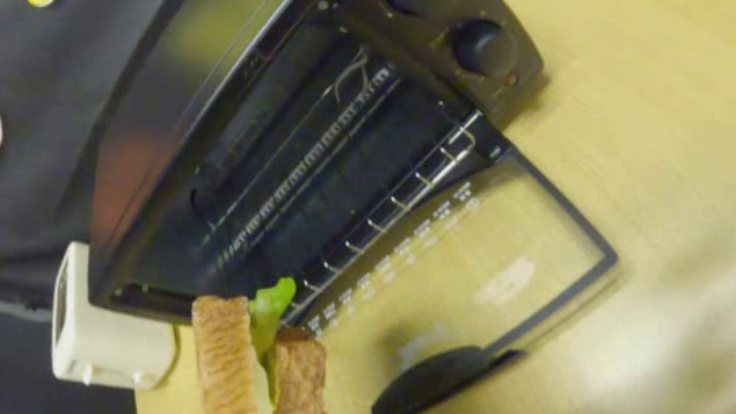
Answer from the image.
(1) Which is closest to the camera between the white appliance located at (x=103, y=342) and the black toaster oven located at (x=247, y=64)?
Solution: The black toaster oven.
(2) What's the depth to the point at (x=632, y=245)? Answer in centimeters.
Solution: 22.0cm.
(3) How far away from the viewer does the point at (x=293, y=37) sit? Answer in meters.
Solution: 0.197m.
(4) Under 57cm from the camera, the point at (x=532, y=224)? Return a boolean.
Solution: True
